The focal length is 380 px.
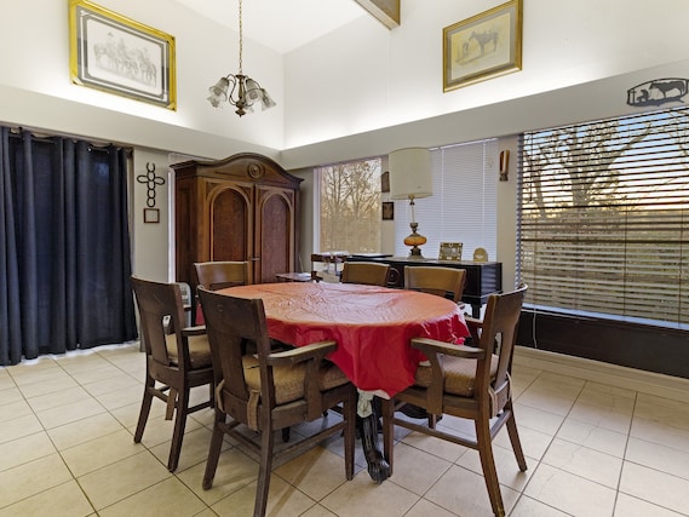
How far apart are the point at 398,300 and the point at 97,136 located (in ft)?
11.0

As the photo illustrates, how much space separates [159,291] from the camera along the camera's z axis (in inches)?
71.8

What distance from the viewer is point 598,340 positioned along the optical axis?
10.1 ft

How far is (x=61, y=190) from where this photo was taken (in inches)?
140

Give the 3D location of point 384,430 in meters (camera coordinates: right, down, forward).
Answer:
(0.20, 0.85, 1.87)

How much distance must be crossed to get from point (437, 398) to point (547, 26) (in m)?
3.42

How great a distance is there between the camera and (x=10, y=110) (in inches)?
125

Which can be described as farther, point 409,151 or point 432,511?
point 409,151

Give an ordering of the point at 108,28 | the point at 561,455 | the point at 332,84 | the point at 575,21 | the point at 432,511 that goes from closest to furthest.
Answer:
the point at 432,511, the point at 561,455, the point at 575,21, the point at 108,28, the point at 332,84

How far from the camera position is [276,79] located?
555cm

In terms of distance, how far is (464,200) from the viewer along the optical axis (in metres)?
3.86

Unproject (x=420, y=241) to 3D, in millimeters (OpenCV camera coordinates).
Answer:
(784, -175, 3858)

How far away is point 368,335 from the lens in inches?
63.7

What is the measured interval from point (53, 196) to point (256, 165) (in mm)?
1985

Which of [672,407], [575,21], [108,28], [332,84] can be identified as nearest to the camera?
[672,407]

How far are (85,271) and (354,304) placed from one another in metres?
3.06

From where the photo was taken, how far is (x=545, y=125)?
3.19 meters

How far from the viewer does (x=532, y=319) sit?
3441mm

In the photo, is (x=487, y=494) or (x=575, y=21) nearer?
(x=487, y=494)

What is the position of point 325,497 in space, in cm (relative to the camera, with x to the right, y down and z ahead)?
(-9, 107, 170)

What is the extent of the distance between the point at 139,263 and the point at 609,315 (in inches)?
179

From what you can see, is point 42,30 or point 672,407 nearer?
point 672,407

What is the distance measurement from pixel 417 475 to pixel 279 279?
10.3 ft
